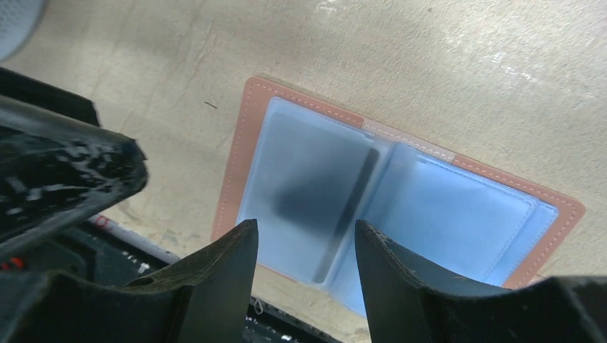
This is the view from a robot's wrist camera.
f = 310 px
Estimate the left/right move needed to align the gripper with the card holder @ (325, 169). In cm, please. No need to be exact. Right 1 cm.
I need the approach-axis distance from the fingertips to the card holder @ (325, 169). In cm, please. No need to be exact. 2 cm.
